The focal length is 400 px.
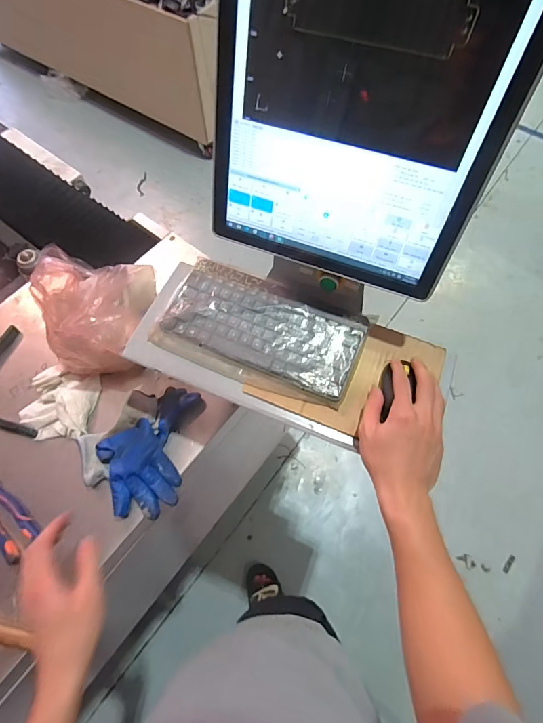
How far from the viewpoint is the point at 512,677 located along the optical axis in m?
1.259

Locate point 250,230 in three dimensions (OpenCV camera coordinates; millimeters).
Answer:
(-29, -180, 536)

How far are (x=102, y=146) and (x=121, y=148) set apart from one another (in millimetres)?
98

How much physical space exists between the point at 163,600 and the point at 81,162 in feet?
6.364

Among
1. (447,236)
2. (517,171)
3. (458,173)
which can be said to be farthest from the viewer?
(517,171)

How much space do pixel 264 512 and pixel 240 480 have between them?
1.071 feet

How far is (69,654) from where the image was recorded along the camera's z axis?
1.410 feet

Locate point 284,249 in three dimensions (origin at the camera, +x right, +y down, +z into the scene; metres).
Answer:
(0.017, -0.156, 0.543)

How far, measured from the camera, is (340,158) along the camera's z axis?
0.435m

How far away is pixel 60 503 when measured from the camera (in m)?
0.634

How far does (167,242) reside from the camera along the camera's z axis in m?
0.837

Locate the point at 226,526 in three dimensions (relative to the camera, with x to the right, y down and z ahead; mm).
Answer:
(-155, 551, 1413)

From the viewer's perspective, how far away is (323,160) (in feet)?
1.449

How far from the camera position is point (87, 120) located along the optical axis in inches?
80.61

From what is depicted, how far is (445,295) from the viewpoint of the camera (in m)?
1.677

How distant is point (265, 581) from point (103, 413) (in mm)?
887

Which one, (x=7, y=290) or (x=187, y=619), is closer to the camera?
(x=7, y=290)

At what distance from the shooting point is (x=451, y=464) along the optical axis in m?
1.455

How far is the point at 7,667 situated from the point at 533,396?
167.8cm

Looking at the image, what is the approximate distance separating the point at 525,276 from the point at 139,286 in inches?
65.15

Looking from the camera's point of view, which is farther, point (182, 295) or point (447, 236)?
point (182, 295)

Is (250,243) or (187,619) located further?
(187,619)

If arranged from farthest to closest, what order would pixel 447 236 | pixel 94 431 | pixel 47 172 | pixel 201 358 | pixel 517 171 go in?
pixel 517 171
pixel 47 172
pixel 94 431
pixel 201 358
pixel 447 236
